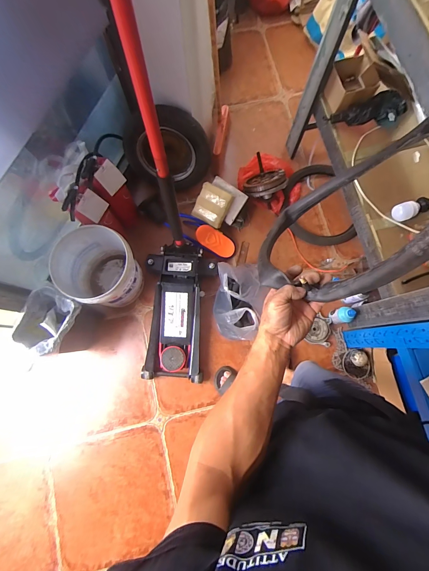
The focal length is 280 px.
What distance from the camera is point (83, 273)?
49.35 inches

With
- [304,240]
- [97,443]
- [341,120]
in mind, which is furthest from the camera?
[304,240]

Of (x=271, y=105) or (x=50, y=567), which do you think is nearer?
(x=50, y=567)

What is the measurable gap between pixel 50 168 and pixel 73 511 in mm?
1326

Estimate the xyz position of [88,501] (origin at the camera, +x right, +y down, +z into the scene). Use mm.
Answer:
(-496, 853, 1121)

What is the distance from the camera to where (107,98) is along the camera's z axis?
3.881 feet

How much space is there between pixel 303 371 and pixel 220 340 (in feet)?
1.812

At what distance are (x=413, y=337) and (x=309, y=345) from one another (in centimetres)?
48.5

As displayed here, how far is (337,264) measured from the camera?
1.352 m

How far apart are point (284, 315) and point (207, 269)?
2.910 feet

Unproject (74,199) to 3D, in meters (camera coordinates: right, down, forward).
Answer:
(-0.512, -0.314, 1.039)

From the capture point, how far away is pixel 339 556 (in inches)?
7.68

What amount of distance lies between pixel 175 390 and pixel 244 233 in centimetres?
80.2

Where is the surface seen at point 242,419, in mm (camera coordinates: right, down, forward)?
(36, 176, 373)

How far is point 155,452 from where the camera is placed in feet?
3.887

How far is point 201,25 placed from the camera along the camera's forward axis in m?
0.956

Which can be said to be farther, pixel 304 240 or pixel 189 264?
pixel 304 240

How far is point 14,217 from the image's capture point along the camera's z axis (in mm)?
1120

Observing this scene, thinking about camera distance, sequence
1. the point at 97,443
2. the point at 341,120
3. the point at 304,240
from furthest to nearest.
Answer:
1. the point at 304,240
2. the point at 97,443
3. the point at 341,120

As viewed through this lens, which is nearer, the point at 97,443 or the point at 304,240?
the point at 97,443

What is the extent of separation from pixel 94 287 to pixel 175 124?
805 mm

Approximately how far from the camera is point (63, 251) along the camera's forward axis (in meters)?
1.123

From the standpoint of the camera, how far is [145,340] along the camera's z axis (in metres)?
1.291
